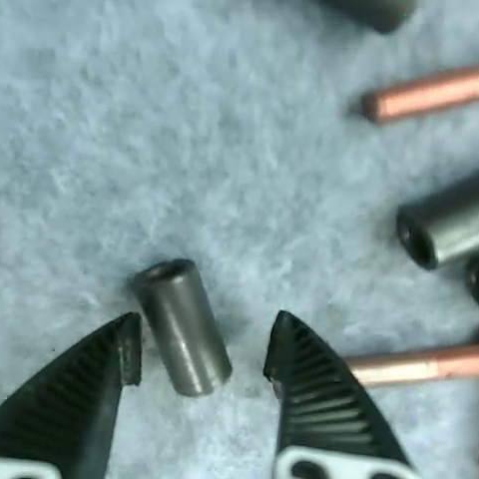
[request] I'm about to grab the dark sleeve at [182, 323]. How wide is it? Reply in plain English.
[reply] Width-wise, the dark sleeve at [182, 323] comes in at 17 mm.
